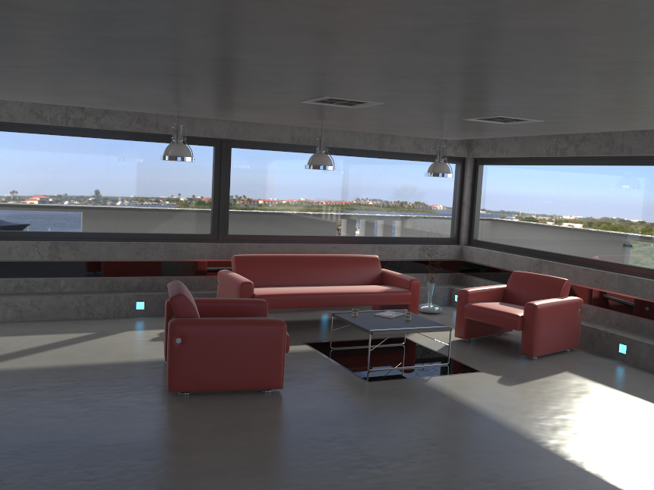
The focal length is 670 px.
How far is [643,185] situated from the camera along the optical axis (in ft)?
27.6

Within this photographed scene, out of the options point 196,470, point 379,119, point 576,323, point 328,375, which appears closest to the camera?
point 196,470

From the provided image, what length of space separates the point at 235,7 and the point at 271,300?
227 inches

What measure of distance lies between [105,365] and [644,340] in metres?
6.00

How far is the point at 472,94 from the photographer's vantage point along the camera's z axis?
500 cm

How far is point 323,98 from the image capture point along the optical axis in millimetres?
5810

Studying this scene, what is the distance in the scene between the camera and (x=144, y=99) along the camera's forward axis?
662 centimetres

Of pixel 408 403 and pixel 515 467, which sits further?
pixel 408 403

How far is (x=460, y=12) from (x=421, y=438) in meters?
3.50

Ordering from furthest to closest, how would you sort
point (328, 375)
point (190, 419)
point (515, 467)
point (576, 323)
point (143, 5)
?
point (576, 323) → point (328, 375) → point (190, 419) → point (515, 467) → point (143, 5)

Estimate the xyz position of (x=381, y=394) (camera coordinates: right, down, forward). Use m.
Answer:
(0.51, 1.39, 6.23)

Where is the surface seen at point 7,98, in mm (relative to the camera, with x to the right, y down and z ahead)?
(-3453, -1582, 7306)

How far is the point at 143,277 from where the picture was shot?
9290 millimetres

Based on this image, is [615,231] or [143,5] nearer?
[143,5]

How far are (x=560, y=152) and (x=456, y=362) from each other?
12.2 feet

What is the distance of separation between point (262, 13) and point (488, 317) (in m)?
5.99

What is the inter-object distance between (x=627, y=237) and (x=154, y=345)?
6.01m

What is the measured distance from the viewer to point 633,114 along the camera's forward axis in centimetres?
572

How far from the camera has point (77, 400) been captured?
5.65 metres

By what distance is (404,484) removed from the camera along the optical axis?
439 cm

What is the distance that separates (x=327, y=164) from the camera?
27.5ft

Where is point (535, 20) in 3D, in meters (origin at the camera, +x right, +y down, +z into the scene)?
(0.85, -0.91, 2.75)
